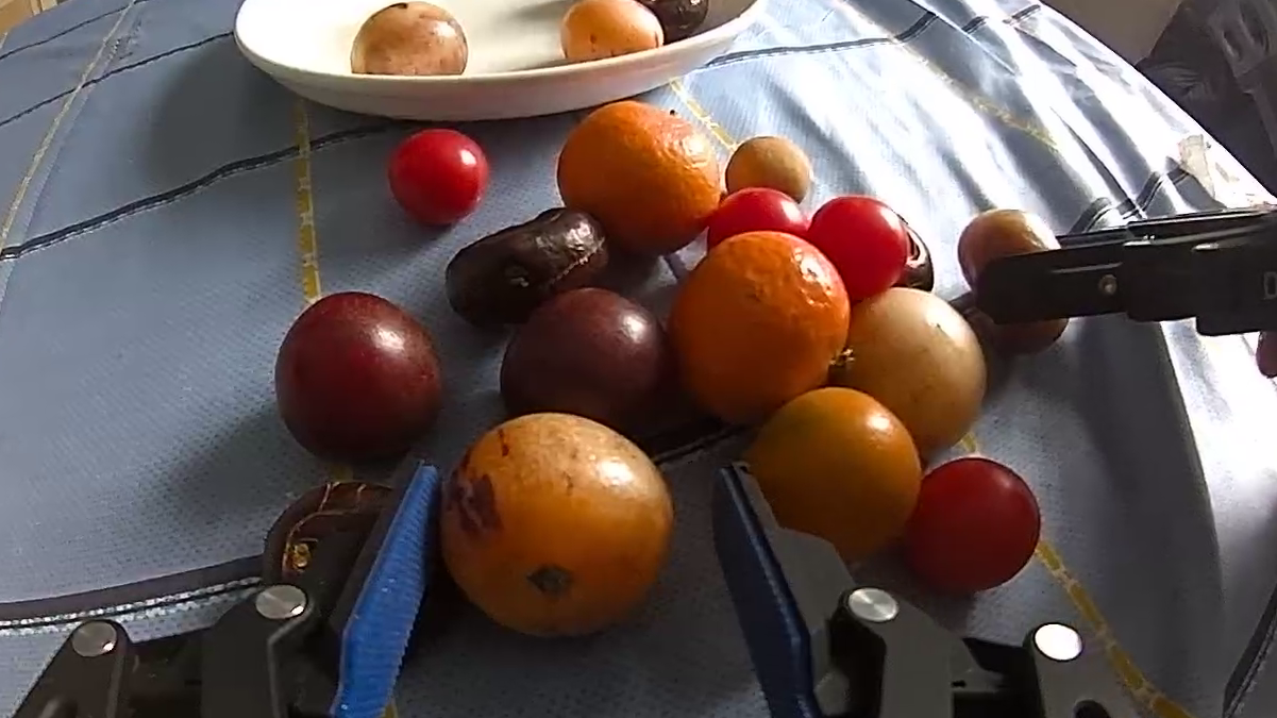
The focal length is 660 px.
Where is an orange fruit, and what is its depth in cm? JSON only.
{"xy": [758, 320], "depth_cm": 13.5}
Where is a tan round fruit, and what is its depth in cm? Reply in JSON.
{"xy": [912, 353], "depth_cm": 14.1}
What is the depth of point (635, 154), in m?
0.169
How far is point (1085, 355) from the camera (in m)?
0.171
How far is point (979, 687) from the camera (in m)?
0.061
